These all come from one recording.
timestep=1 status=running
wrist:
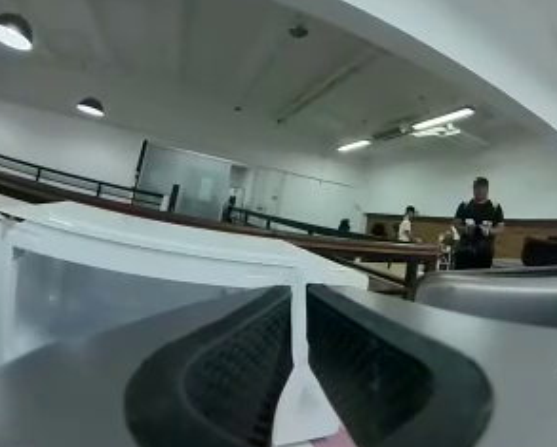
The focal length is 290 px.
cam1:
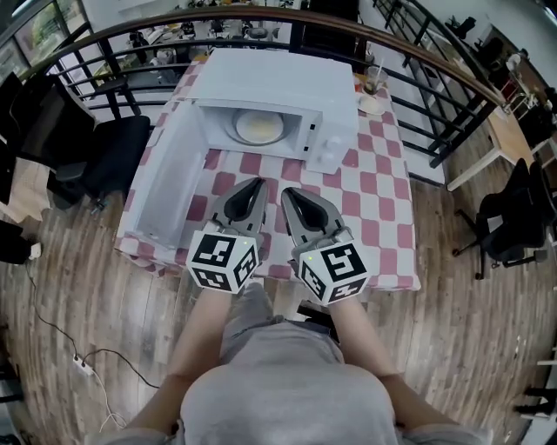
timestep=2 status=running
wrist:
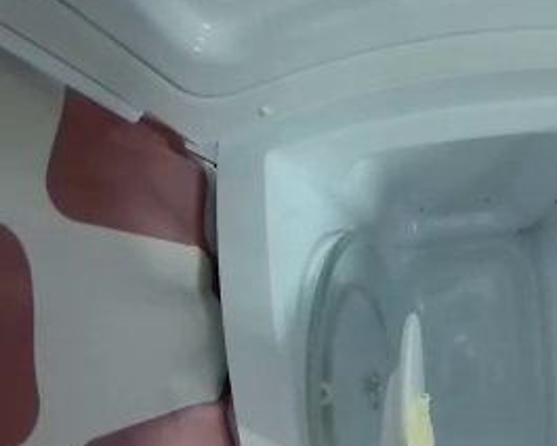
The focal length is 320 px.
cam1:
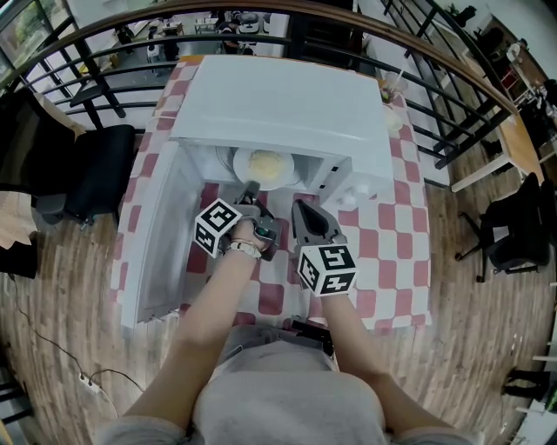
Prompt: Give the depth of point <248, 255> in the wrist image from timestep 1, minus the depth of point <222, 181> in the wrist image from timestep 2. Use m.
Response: 0.21 metres.

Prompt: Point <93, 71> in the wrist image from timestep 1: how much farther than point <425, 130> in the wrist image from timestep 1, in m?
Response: 0.69 metres.

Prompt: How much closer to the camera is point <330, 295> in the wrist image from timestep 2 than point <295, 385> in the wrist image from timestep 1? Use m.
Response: 0.18 metres.

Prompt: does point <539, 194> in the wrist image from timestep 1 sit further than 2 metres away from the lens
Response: Yes.

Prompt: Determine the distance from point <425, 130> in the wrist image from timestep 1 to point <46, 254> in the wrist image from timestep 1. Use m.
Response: 4.93 metres.

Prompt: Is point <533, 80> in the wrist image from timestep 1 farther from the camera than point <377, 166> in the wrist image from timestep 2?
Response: Yes.

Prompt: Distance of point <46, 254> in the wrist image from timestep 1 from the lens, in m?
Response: 0.27 metres.

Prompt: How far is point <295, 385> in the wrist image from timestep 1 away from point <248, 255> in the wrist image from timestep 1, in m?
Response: 0.18 metres.

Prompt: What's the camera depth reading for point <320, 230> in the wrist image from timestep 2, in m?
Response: 0.19 metres.

